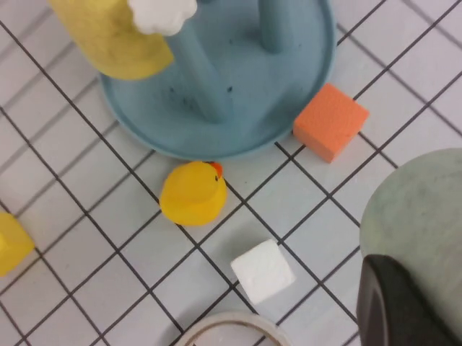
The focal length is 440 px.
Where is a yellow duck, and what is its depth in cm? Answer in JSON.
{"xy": [191, 193], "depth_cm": 30.1}
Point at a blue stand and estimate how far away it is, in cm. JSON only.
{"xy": [217, 108], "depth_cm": 32.1}
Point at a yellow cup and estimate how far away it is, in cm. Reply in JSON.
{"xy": [116, 37], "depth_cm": 24.9}
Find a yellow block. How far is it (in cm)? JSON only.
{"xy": [11, 241], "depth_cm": 32.0}
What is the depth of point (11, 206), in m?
0.357
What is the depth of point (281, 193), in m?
0.327
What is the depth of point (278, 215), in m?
0.324
